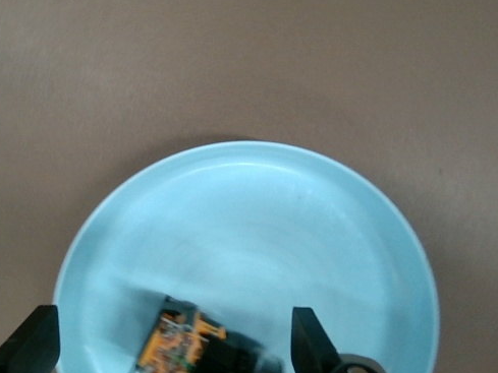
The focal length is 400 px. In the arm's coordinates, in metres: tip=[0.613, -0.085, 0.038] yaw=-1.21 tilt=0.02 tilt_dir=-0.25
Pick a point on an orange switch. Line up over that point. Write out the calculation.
Orange switch: at (202, 366)
Where the gripper would land: (178, 294)
Gap right in the picture ≈ 0.011 m
Gap up in the picture ≈ -0.025 m
Picture right, in the arm's axes = (cos(yaw), sin(yaw)) = (cos(-1.21), sin(-1.21)) = (0.353, -0.936)
Picture up, in the arm's axes = (-sin(yaw), cos(yaw)) = (0.936, 0.353)
Move = gap right · picture right + gap up · picture up = 0.011 · (0.353, -0.936) + (-0.025) · (0.936, 0.353) = (-0.020, -0.019) m
Goal = tip + move = (0.613, -0.085) + (-0.020, -0.019) = (0.593, -0.104) m
Length of the move = √((-0.020)² + (-0.019)²) = 0.028 m
Lined up to begin with (within 0.02 m)? 0.028 ≥ 0.02, so no
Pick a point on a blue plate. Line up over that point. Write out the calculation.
Blue plate: at (349, 236)
Where the gripper would land: (178, 294)
Gap right in the picture ≈ 0.087 m
Gap up in the picture ≈ 0.029 m
Picture right, in the arm's axes = (cos(yaw), sin(yaw)) = (cos(-1.21), sin(-1.21)) = (0.353, -0.936)
Picture up, in the arm's axes = (-sin(yaw), cos(yaw)) = (0.936, 0.353)
Move = gap right · picture right + gap up · picture up = 0.087 · (0.353, -0.936) + 0.029 · (0.936, 0.353) = (0.058, -0.071) m
Goal = tip + move = (0.613, -0.085) + (0.058, -0.071) = (0.671, -0.156) m
Length of the move = √(0.058² + (-0.071)²) = 0.092 m
Lined up to begin with (within 0.02 m)? 0.092 ≥ 0.02, so no
